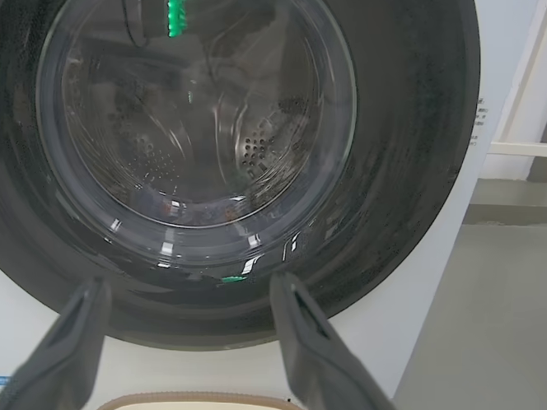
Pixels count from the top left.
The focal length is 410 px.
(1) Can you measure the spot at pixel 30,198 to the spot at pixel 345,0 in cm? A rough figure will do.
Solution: 33 centimetres
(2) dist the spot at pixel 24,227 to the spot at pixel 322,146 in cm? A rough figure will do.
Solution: 30 centimetres
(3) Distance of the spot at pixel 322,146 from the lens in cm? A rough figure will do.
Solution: 41 centimetres
